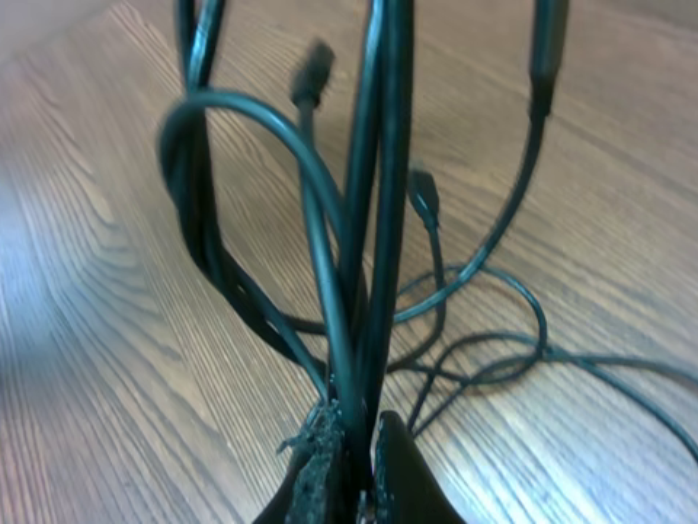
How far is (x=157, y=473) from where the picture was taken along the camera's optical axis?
0.329 meters

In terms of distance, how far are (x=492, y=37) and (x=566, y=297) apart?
31.0cm

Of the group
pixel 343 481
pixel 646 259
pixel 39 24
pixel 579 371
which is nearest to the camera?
pixel 343 481

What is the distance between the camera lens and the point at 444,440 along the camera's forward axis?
291 millimetres

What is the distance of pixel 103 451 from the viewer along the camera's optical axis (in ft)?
1.144

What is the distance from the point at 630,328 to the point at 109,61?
27.80 inches

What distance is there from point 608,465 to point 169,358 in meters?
0.313

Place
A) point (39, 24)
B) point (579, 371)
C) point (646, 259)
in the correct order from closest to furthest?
1. point (579, 371)
2. point (646, 259)
3. point (39, 24)

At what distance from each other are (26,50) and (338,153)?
599mm

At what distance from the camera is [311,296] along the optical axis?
1.224 feet

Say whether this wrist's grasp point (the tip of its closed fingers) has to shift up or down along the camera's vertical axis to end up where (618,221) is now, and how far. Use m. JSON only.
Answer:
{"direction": "up", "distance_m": 0.064}

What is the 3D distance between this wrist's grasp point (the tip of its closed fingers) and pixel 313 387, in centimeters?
24.6

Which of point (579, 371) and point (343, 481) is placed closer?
point (343, 481)

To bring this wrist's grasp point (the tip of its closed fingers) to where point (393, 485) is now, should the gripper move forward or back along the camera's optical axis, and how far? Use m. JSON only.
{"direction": "back", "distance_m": 0.032}

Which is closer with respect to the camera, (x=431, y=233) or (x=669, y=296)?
(x=669, y=296)

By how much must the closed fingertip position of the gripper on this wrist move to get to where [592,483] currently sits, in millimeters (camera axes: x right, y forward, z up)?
(133, 163, -91)

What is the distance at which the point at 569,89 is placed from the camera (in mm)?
419

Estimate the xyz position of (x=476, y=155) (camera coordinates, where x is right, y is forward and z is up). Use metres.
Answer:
(0.111, 0.405, 0.093)

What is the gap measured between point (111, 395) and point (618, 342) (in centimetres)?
36.9

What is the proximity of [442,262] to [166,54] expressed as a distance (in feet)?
1.644

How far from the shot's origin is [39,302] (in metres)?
0.447

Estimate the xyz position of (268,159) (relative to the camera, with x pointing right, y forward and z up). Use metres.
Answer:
(-0.079, 0.471, 0.101)

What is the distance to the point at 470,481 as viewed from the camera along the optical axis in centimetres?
27.5

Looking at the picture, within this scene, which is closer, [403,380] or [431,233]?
[403,380]

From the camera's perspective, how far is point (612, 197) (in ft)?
1.146

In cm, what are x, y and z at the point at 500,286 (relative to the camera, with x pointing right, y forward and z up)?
(11.0, 33.5, -1.7)

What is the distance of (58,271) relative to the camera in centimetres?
46.3
